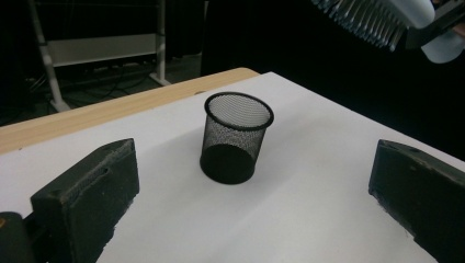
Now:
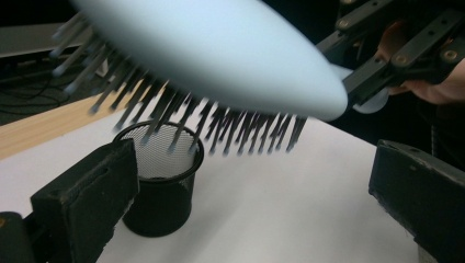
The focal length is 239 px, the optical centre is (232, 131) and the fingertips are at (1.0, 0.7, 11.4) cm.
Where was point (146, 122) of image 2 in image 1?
[225, 93]
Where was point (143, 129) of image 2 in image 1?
[221, 98]
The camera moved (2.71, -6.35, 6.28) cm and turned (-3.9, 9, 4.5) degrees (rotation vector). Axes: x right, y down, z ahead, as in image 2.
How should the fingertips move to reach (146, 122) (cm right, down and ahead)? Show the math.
In image 1: (225, 93)
Lens distortion: small
Corrected for the turn = (225, 93) rotated by (3.9, -9, -4.5) degrees = (183, 77)
Shift in y = 77 - 122 = -45 px
Pixels from centre = 77 - 131 = -54 px
Depth = (focal length · move down - pixels from centre · move ahead) / shift = (239 · (-6.35) - (-54) · 6.28) / (-45) = (-1517.65 - (-339.12)) / (-45) = -1178.53 / (-45) = 26.2 cm
Right of the camera = (x - centre x) · depth / focal length = (146 - 232) · 26.2 / 239 = -9.4 cm
Down from the camera = (y - centre y) · depth / focal length = (122 - 131) · 26.2 / 239 = -1.0 cm
Offset = (right, down, depth) - fingertips = (-9.4, -1.0, 26.2) - (1.0, 0.7, 11.4) = (-10.4, -1.7, 14.8) cm
Between the fingers? no
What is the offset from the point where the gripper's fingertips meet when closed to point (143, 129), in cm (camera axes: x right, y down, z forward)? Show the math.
In image 1: (221, 98)
Lens distortion: small
Corrected for the turn = (221, 98) rotated by (3.9, -9, -4.5) degrees = (179, 83)
Shift in y = 83 - 129 = -46 px
Pixels from centre = 83 - 131 = -48 px
Depth = (focal length · move down - pixels from centre · move ahead) / shift = (239 · (-6.35) - (-48) · 6.28) / (-46) = (-1517.65 - (-301.44)) / (-46) = -1216.21 / (-46) = 26.4 cm
Right of the camera = (x - centre x) · depth / focal length = (143 - 232) · 26.4 / 239 = -9.8 cm
Down from the camera = (y - centre y) · depth / focal length = (129 - 131) · 26.4 / 239 = -0.2 cm
Offset = (right, down, depth) - fingertips = (-9.8, -0.2, 26.4) - (1.0, 0.7, 11.4) = (-10.8, -0.9, 15.0) cm
Between the fingers? no
